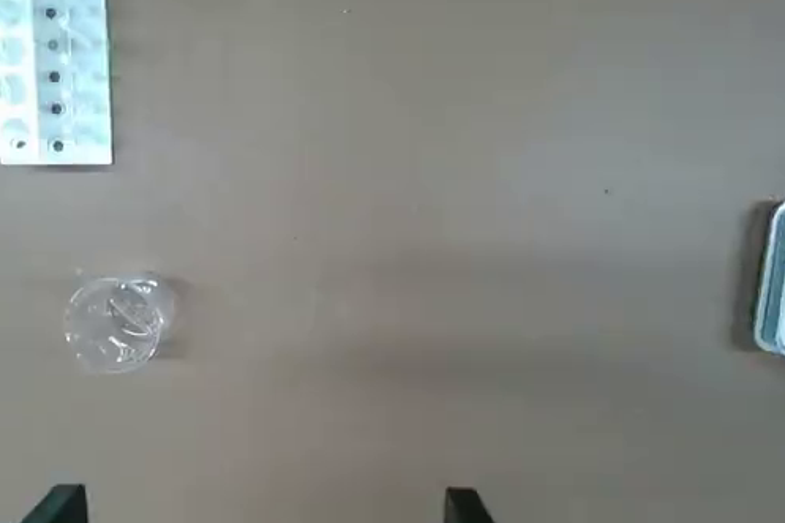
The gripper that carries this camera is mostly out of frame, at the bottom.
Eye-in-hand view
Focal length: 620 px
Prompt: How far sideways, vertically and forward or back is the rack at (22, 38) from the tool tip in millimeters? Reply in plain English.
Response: Expressed in the hand's own frame, the displacement to the rack at (22, 38) is 209 mm left, 207 mm up and 328 mm forward.

